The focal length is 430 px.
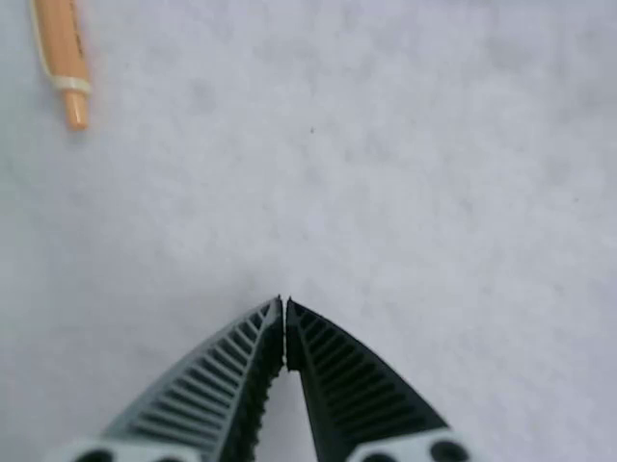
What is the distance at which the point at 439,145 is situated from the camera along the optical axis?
16.0 centimetres

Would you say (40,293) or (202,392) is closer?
(202,392)

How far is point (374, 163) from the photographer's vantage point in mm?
160

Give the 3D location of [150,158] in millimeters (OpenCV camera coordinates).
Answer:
(-58, -27, 159)

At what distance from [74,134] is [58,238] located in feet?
0.126

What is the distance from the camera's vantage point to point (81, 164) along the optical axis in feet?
0.521

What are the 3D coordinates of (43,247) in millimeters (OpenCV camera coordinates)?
(-97, 5, 159)

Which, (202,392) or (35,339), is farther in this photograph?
(35,339)

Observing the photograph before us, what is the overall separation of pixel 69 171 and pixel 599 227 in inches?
7.68

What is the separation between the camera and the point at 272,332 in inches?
4.64

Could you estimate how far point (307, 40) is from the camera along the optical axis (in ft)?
0.522

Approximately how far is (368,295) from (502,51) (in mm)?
102

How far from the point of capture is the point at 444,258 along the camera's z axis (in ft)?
0.531

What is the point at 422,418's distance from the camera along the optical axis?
8.5 centimetres

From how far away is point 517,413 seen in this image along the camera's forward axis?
0.534 feet

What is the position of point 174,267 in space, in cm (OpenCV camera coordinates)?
(-4.9, 1.2, 15.9)

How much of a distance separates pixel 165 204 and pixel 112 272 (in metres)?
0.032

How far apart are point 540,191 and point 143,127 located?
0.484ft

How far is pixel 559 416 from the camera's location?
16.2cm

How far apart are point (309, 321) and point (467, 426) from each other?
0.085m
